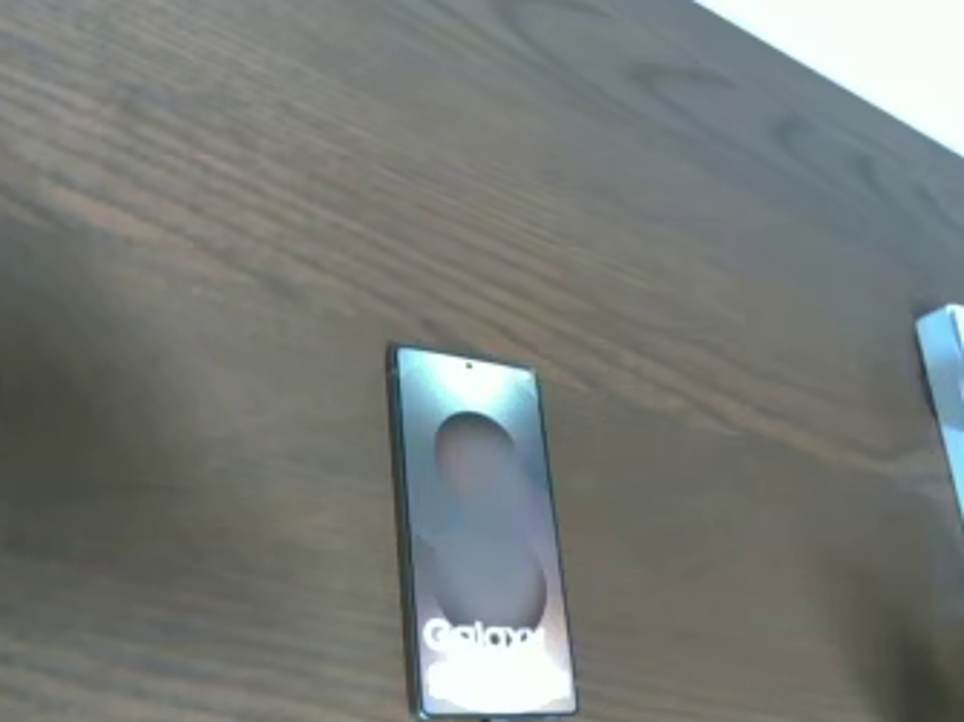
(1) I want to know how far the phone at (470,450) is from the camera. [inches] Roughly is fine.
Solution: 16in
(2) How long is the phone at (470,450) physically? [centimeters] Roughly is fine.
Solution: 16cm
